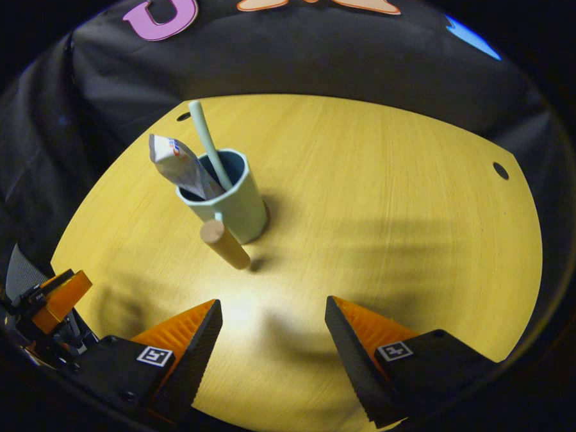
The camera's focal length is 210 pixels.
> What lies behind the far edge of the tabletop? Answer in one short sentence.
Behind it is a dark, black sheet-like backdrop with colourful shapes along the top.
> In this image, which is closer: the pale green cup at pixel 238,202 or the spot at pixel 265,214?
The pale green cup.
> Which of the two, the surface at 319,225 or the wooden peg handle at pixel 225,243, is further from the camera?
The surface at 319,225.
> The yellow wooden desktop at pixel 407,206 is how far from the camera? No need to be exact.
~25 cm.
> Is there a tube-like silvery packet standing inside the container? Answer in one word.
Yes
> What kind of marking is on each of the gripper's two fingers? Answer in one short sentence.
Each finger has a small black-and-white square marker on it.
